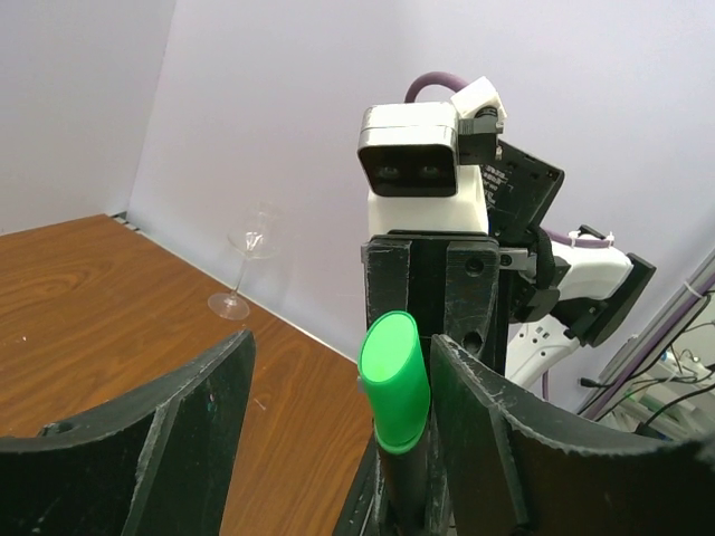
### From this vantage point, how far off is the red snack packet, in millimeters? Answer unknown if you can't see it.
unknown

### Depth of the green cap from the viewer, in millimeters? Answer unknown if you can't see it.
From where the picture was taken, the green cap is about 116 millimeters away.

